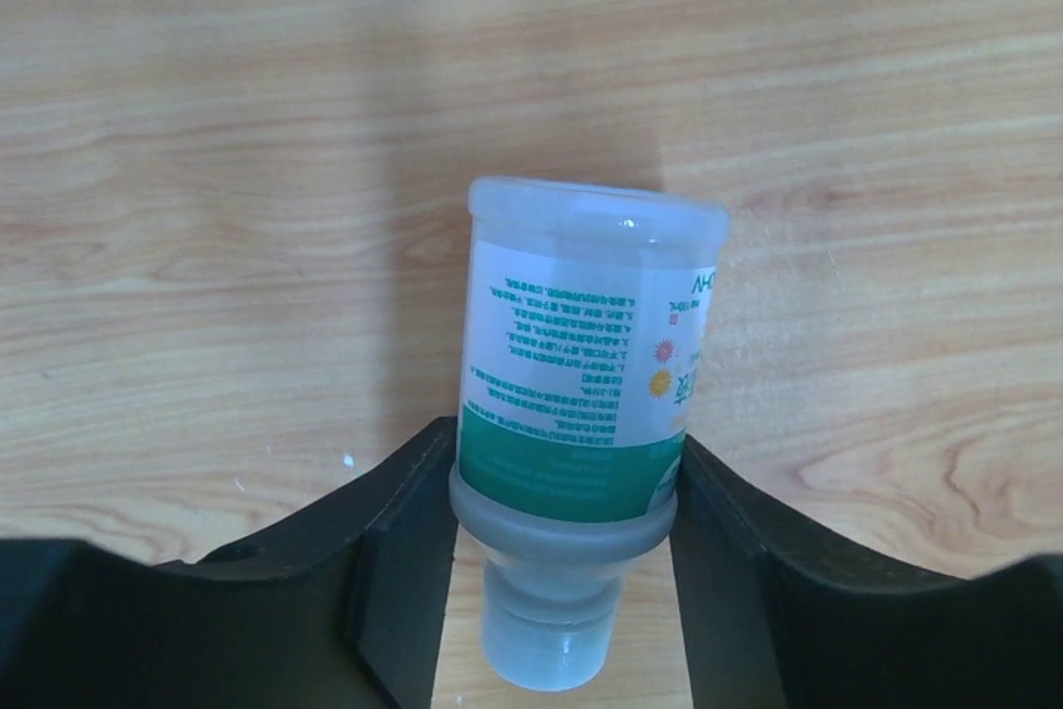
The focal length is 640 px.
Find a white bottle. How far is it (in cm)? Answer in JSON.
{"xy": [592, 272], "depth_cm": 9.6}
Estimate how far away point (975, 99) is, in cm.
13.3
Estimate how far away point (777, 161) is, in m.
0.135
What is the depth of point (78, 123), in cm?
12.6
